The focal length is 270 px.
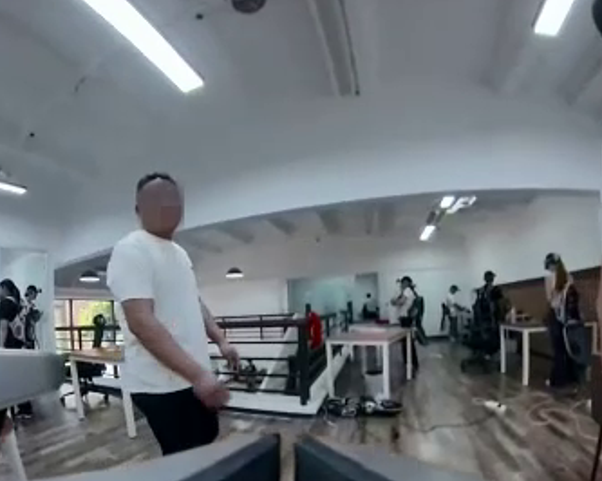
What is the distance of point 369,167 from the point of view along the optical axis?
2804 mm

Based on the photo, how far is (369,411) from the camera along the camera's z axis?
2.25m

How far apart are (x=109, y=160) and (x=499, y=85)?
5.38m

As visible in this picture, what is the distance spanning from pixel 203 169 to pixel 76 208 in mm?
2756

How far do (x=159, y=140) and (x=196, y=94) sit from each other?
1041 millimetres

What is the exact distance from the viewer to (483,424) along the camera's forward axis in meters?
1.83

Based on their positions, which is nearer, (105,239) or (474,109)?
(474,109)

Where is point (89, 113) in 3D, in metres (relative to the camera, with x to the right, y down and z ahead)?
(-2.595, -1.725, 2.864)

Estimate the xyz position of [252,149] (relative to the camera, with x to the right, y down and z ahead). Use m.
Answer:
(-0.562, -1.084, 3.195)

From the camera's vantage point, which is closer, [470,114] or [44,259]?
[470,114]

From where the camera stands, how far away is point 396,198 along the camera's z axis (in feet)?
8.89

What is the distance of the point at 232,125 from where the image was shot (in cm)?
333.1

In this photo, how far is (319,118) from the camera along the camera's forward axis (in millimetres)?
3052

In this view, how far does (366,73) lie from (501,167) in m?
1.69

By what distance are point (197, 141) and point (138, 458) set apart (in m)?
3.55

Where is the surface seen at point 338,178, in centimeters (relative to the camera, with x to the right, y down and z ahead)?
(39.2, -65.3, 286.2)

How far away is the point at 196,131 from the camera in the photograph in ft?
11.39

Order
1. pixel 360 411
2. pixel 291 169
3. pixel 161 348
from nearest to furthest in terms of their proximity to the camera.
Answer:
pixel 161 348 < pixel 360 411 < pixel 291 169

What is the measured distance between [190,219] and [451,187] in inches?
114.14

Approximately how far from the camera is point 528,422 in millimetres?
1676

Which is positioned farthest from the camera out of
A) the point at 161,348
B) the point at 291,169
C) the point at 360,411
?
the point at 291,169

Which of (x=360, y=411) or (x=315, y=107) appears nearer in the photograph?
(x=360, y=411)

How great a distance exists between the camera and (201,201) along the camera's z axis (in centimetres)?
324.5
